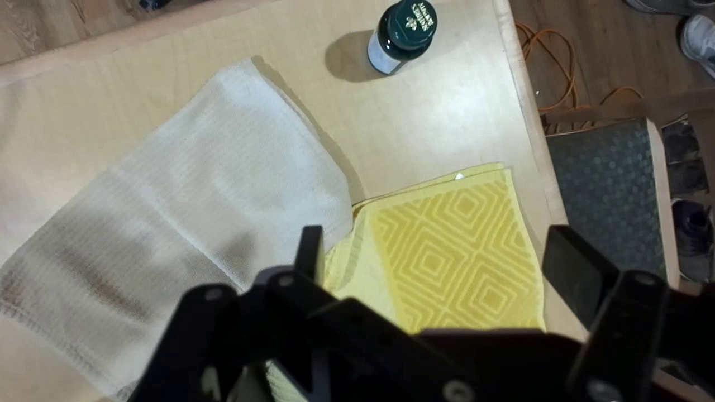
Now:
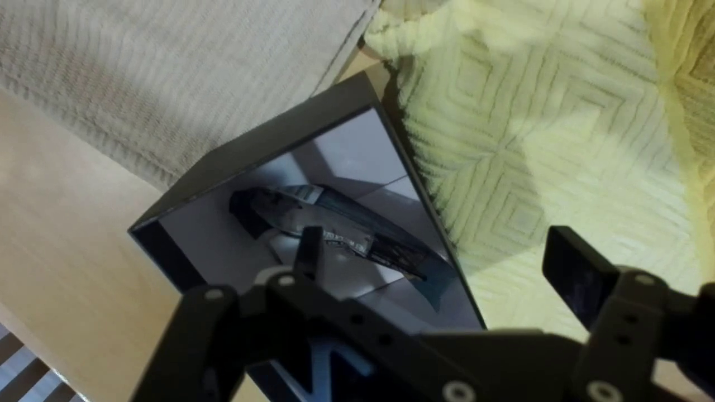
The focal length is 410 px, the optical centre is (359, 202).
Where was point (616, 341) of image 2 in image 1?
on the gripper
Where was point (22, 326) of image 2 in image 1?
out of view
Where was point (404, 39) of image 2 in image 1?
hidden
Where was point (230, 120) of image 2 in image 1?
hidden
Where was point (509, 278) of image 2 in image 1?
out of view
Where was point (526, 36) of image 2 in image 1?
hidden
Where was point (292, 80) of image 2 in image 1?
hidden
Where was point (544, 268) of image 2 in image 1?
on the gripper
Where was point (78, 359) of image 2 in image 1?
out of view
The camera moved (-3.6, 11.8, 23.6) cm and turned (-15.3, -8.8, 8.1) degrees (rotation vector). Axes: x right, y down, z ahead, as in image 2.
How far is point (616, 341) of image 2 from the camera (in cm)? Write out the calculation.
In image 1: it moves with the camera, so can't triangulate
Estimated depth ≈ 8.4 cm
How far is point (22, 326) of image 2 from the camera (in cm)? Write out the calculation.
In image 1: out of view, so can't triangulate
Estimated depth ≈ 33.5 cm
